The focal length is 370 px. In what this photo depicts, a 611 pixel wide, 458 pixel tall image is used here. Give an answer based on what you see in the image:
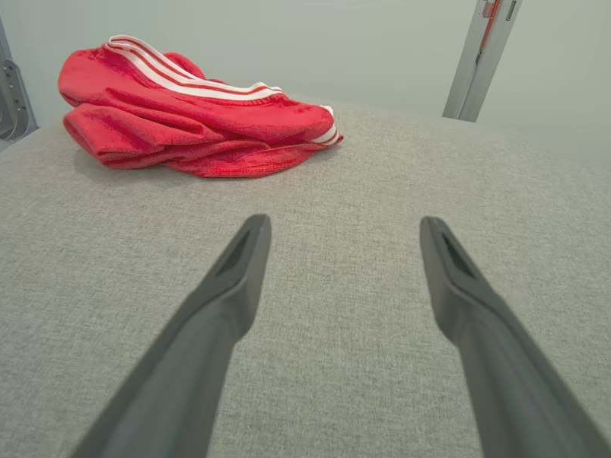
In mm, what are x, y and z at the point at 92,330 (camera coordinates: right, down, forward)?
(-111, 53, 202)

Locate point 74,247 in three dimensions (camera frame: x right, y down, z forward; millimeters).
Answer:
(-144, 11, 241)

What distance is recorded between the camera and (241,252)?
0.303 feet

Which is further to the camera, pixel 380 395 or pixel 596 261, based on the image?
pixel 596 261

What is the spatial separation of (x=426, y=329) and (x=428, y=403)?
0.134ft

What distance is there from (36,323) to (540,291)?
0.977ft

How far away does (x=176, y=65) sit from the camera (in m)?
0.368

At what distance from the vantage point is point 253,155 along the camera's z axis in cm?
30.5

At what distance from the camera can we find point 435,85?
0.734 metres

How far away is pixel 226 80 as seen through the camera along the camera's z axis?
2.622 ft

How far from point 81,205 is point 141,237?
0.061m

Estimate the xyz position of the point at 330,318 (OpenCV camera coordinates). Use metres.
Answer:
(0.015, 0.050, 0.214)

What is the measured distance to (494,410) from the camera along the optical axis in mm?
60

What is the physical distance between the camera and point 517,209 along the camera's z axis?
0.298 meters

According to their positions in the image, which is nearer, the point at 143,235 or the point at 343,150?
the point at 143,235

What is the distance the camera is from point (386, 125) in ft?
1.375

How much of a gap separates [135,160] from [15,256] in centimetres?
10.4

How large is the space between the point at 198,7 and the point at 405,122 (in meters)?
0.532

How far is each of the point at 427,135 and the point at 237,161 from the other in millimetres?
225

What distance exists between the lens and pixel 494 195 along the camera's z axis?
0.311 metres

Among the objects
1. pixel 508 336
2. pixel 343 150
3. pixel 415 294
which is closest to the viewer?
pixel 508 336

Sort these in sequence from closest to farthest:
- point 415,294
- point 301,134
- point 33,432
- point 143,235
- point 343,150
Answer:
point 33,432
point 415,294
point 143,235
point 301,134
point 343,150

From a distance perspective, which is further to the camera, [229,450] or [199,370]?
[229,450]
